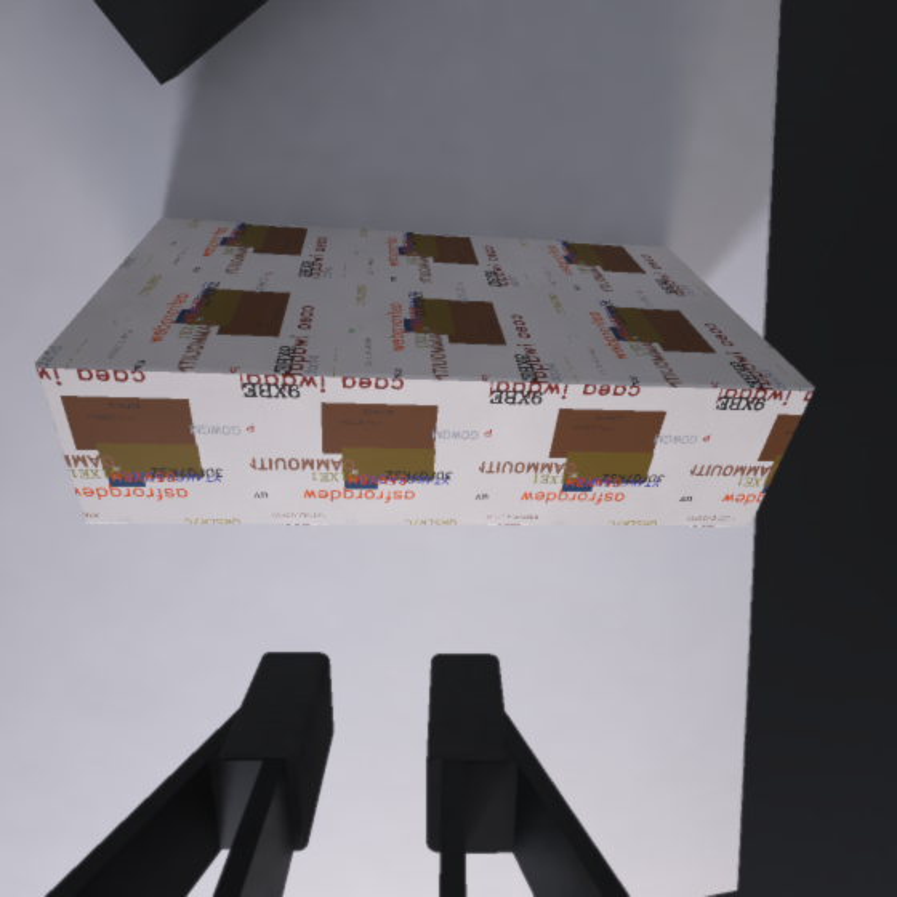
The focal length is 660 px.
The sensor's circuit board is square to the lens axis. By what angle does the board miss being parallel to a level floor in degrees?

36°

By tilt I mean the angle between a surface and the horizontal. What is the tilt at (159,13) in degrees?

0°

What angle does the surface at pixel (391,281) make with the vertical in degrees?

0°

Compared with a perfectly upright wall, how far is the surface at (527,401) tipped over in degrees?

90°

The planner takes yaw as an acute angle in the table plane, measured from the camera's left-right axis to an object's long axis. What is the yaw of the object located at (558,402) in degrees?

5°

